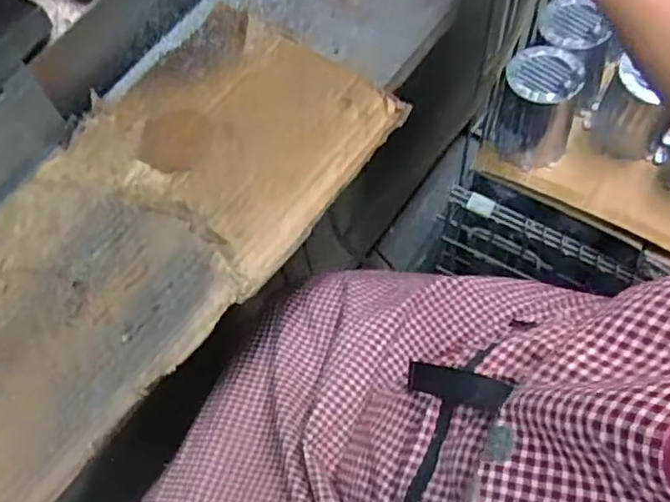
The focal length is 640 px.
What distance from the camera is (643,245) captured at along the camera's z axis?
2.431ft

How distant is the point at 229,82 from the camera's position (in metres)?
0.561

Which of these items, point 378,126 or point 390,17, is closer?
point 378,126

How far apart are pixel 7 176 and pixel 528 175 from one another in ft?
1.867

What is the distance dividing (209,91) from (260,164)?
0.291ft

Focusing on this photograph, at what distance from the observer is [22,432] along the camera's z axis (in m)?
0.440

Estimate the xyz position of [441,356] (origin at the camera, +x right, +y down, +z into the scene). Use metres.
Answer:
(0.094, 0.093, 0.549)

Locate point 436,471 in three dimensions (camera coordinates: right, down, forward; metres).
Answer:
(0.073, 0.157, 0.439)

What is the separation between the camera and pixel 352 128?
0.530 meters

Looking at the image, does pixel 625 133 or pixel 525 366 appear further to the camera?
pixel 625 133

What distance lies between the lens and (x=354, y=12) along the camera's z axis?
0.591 metres

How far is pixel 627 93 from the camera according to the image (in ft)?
2.306

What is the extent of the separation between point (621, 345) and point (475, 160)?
0.552 metres

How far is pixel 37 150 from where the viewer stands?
555 millimetres

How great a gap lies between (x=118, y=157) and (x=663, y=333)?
43.2 cm

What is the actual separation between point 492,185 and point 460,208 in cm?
7.1

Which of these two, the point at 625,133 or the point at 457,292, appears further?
the point at 625,133

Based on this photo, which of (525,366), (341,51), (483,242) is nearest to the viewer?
(525,366)

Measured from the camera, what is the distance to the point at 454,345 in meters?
0.553

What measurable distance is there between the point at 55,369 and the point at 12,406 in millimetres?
37

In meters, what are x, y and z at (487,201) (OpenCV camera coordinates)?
(0.203, -0.064, 0.847)

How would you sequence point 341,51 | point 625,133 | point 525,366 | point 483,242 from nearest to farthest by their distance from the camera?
point 525,366 → point 341,51 → point 625,133 → point 483,242

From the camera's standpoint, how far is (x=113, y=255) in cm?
50.5
